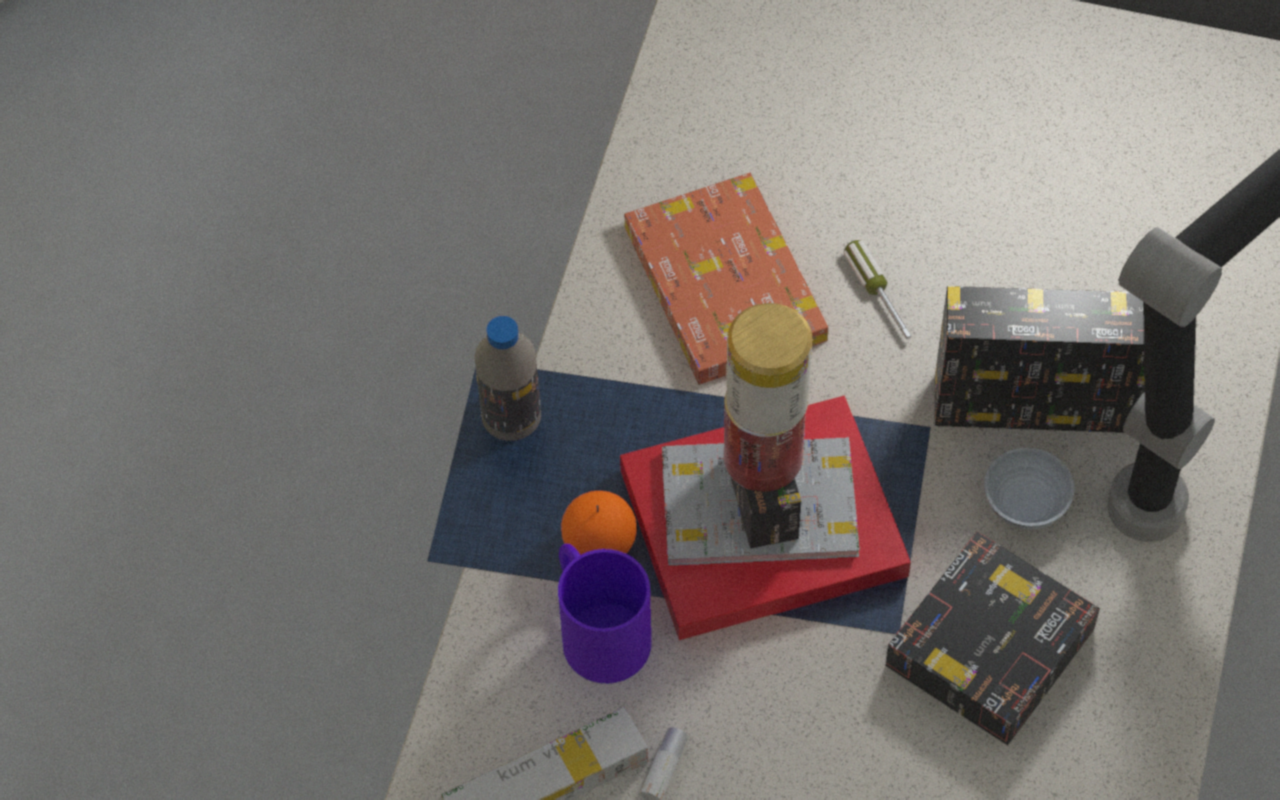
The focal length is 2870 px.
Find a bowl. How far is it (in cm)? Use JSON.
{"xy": [1029, 488], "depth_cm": 280.0}
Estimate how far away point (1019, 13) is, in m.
3.110
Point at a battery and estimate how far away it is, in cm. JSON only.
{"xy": [664, 764], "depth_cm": 263.6}
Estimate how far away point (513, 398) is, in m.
2.774
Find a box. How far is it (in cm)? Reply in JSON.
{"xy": [992, 637], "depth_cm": 267.0}
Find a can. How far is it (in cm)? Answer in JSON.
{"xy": [768, 368], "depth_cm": 248.1}
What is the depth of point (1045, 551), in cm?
276.8
